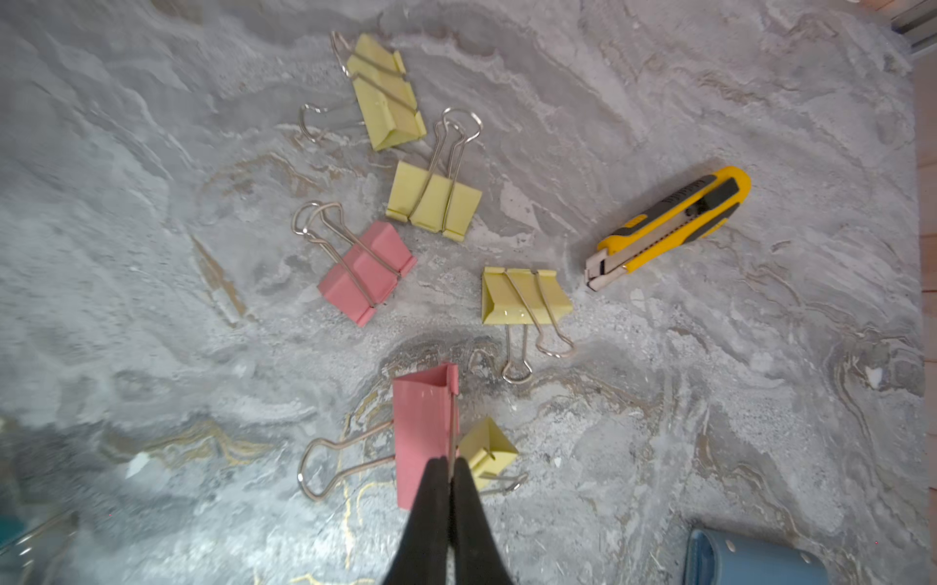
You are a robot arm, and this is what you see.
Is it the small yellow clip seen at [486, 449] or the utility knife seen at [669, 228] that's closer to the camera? The small yellow clip.
